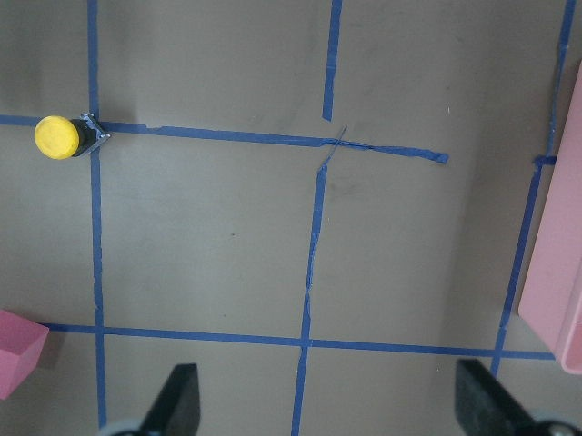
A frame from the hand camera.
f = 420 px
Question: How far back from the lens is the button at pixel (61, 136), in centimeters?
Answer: 37.1 cm

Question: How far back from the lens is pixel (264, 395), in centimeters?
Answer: 52.0 cm

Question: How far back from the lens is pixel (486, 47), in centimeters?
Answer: 42.8 cm

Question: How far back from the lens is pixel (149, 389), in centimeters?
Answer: 51.5 cm

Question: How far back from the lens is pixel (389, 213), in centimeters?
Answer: 46.8 cm

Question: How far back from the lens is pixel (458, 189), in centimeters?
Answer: 46.3 cm

